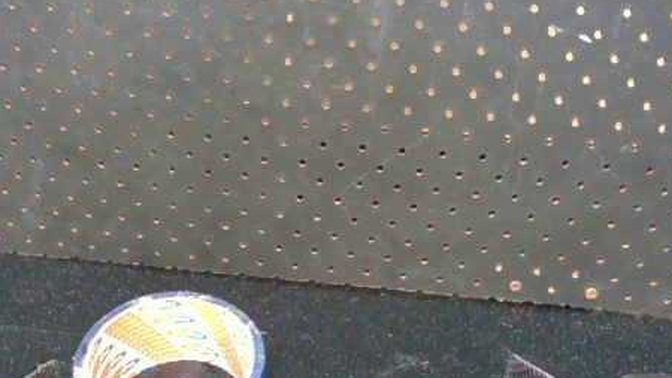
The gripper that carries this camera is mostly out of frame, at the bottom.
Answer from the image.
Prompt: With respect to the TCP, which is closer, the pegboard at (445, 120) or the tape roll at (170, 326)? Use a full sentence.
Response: The hand is nearer to either the pegboard at (445, 120) or the tape roll at (170, 326), and that one is the tape roll.

